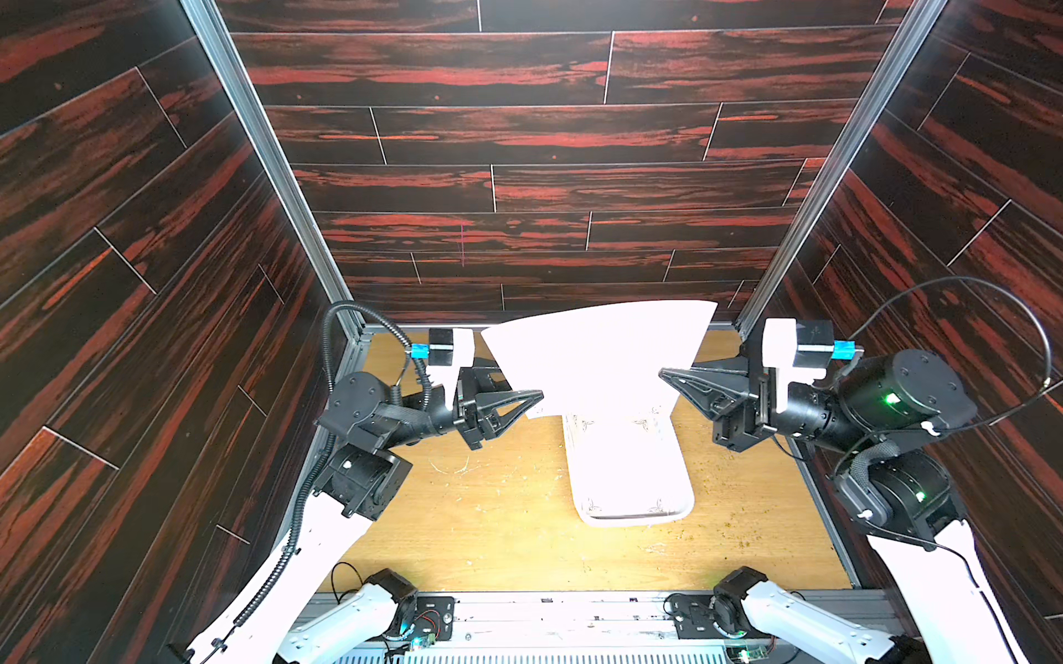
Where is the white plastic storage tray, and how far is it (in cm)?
(629, 468), 86.6 cm
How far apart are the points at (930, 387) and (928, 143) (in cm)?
63.5
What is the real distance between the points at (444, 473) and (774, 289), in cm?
99.7
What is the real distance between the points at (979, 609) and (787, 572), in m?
0.518
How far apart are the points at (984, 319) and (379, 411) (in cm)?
84.6
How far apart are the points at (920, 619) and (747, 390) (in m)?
0.279
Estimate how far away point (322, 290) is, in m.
1.098
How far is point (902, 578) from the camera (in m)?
0.386
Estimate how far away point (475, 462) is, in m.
0.953
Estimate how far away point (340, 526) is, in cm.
43.0
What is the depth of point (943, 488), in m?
0.363
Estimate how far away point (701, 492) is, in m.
0.907
